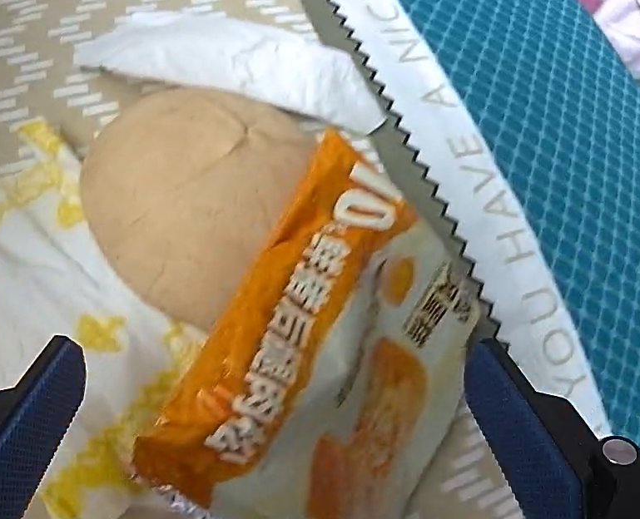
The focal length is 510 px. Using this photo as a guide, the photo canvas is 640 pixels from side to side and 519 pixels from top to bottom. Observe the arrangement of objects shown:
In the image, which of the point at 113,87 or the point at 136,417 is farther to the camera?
the point at 113,87

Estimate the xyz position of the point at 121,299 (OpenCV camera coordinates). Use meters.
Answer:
(-0.061, 0.013, 0.151)

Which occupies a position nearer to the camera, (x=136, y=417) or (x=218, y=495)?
(x=218, y=495)

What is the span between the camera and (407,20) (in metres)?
0.271

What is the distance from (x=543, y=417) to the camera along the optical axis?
0.085 metres

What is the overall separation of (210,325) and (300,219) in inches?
1.65

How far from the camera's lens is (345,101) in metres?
0.223

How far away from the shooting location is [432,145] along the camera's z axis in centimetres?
24.0

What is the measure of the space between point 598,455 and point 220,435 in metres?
0.078

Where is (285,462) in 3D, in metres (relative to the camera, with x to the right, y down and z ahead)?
(-0.008, 0.051, 0.121)

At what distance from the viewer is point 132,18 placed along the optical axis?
220 millimetres

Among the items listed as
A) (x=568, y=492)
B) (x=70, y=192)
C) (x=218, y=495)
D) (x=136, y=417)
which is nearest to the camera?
(x=568, y=492)

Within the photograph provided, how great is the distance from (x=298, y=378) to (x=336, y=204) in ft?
0.188

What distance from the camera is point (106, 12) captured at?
0.223 meters

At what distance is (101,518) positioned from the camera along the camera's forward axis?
12.3 centimetres

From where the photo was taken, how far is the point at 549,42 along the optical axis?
0.300 metres

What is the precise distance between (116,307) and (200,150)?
0.056m

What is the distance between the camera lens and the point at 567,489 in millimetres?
71

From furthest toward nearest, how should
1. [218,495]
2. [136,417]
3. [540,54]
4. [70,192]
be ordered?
1. [540,54]
2. [70,192]
3. [136,417]
4. [218,495]

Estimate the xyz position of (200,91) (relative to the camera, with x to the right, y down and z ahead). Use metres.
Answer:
(-0.042, -0.060, 0.171)

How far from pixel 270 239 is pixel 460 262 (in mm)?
107

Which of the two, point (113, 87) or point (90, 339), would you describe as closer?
point (90, 339)
